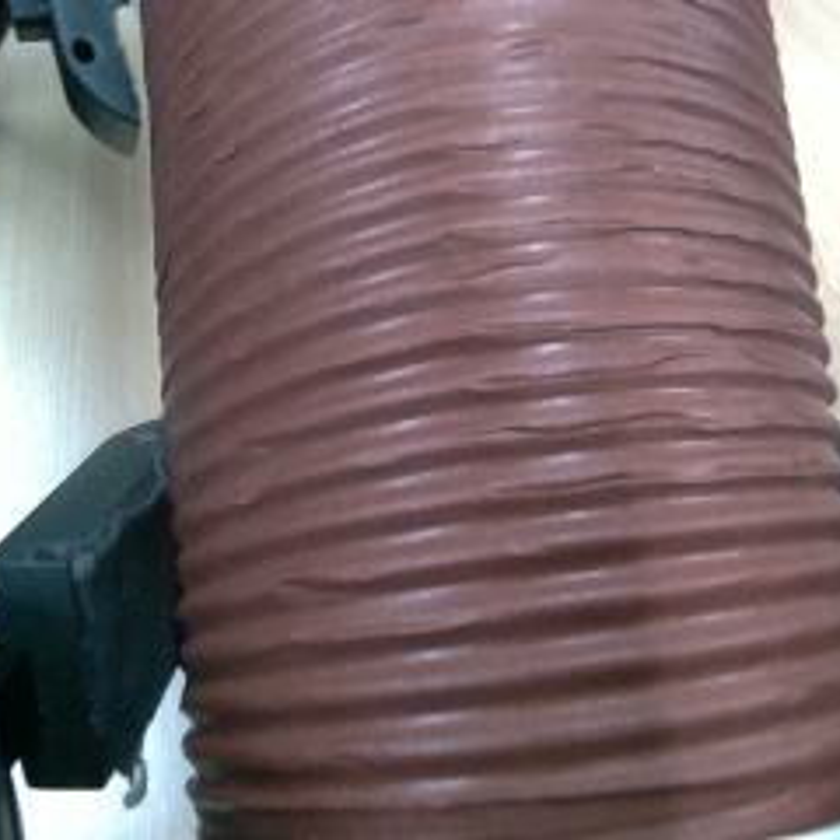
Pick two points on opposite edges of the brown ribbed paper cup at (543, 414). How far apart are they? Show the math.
Actual size: about 6.2 cm
Endpoints: (172, 435), (832, 398)
Size in pixels = sqrt((832 - 172)^2 + (435 - 398)^2) = 661 px
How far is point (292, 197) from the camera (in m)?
0.063
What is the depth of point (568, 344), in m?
0.057
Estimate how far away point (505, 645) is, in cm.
5.4
